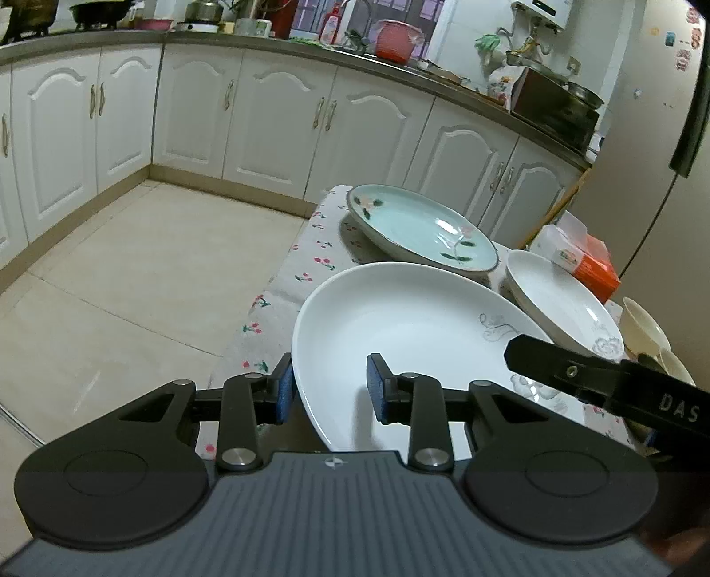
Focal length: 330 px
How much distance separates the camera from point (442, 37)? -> 1.43 meters
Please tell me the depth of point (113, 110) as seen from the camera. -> 0.74 meters
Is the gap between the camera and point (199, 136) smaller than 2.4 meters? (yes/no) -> yes
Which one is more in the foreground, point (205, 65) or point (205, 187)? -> point (205, 65)
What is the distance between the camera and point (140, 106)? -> 0.86 meters
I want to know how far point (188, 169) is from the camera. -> 1.31 meters
